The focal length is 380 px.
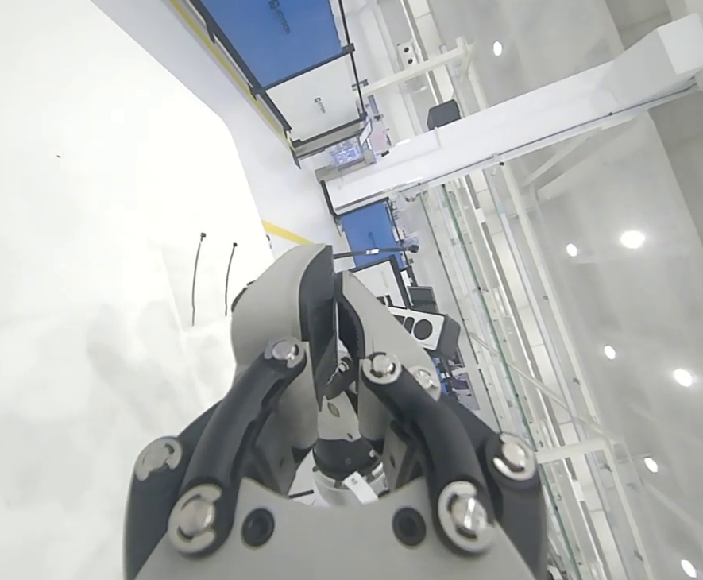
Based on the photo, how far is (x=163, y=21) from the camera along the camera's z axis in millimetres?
1653

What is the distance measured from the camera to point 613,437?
13.934ft

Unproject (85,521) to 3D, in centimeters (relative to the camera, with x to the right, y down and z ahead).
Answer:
(-16.1, 14.0, 21.3)

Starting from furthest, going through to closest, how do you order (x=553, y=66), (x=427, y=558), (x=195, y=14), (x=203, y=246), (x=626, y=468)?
(x=626, y=468) > (x=553, y=66) > (x=195, y=14) > (x=203, y=246) > (x=427, y=558)

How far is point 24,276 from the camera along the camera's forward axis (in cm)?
21.7

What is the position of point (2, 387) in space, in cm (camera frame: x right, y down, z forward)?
(-19.3, 5.4, 18.9)

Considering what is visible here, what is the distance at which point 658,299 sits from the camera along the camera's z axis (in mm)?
3232

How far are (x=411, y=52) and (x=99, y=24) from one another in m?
5.019

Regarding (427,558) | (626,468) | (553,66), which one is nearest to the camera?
(427,558)

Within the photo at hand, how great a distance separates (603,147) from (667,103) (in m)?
0.681

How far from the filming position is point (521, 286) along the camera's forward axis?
5.059m

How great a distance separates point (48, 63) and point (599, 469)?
579.5 centimetres

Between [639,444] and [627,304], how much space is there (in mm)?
1590

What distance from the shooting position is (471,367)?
5.408 meters

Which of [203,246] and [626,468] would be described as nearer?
[203,246]

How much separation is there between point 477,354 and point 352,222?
2.604 meters

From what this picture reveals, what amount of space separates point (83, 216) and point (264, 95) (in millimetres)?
3204

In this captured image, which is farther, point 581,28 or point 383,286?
point 581,28

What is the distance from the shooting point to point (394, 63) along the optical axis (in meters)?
4.477

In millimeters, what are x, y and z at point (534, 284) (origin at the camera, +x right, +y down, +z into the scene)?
(2346, -76, 4744)

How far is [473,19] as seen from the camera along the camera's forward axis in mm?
4169

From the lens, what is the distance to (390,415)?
0.288 ft

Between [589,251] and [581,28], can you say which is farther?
[589,251]
